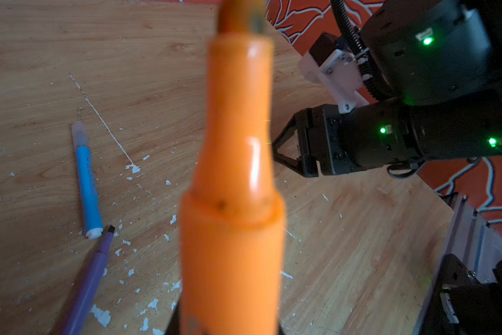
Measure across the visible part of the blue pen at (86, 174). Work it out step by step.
Real size: about 13.5 cm
Opposite edges: (80, 122), (94, 238)
Apparent size = sqrt((94 - 80)^2 + (238 - 122)^2) = 117 px
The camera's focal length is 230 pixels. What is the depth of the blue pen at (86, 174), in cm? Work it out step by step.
Distance from the camera = focal length * real size / apparent size = 230 * 13.5 / 117 = 26.5 cm
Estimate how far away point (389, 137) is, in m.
0.196
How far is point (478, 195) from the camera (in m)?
0.516
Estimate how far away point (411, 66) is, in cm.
14.3
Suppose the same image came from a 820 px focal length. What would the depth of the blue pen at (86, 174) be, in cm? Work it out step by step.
Distance from the camera = focal length * real size / apparent size = 820 * 13.5 / 117 = 94.6 cm
